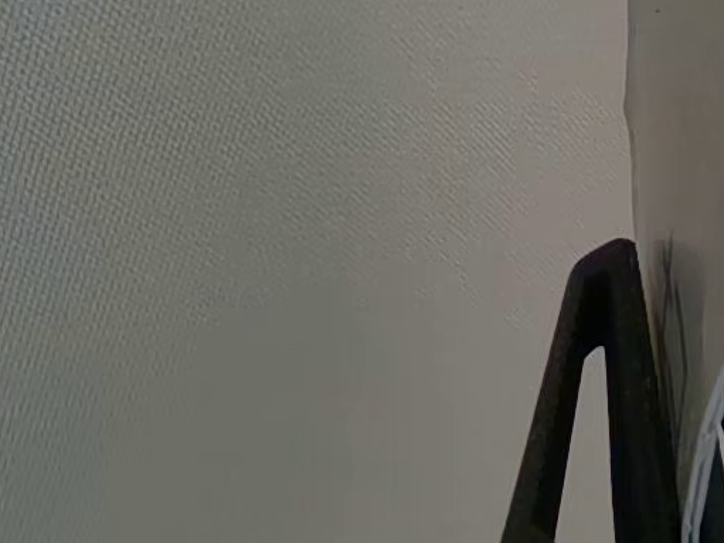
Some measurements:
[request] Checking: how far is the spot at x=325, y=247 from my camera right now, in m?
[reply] Maybe 0.229 metres.
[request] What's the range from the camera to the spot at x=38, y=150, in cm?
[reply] I'd say 19.7 centimetres.
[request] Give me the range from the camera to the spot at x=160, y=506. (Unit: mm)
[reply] It's 245 millimetres away.
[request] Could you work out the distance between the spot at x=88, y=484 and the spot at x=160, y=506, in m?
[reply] approx 0.019 metres
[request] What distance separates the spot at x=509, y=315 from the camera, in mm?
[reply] Roughly 260 millimetres.
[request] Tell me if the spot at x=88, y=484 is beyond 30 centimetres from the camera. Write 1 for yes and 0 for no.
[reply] 0
